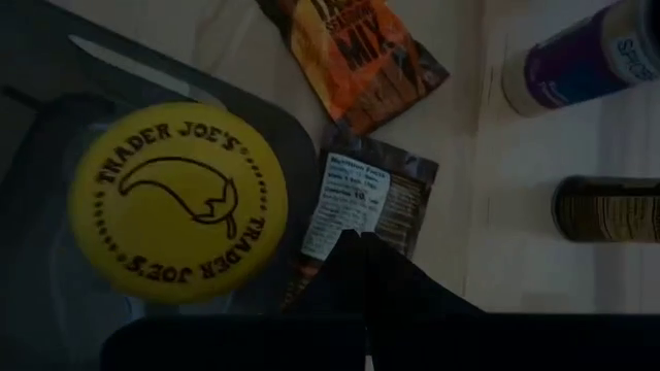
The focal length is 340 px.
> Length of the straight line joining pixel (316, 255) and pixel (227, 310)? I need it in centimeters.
5.7
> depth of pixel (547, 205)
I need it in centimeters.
24.6
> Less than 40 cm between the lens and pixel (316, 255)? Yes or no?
Yes
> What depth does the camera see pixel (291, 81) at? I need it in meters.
0.198
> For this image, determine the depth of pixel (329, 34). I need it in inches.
7.5
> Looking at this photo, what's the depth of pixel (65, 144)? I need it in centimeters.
16.5
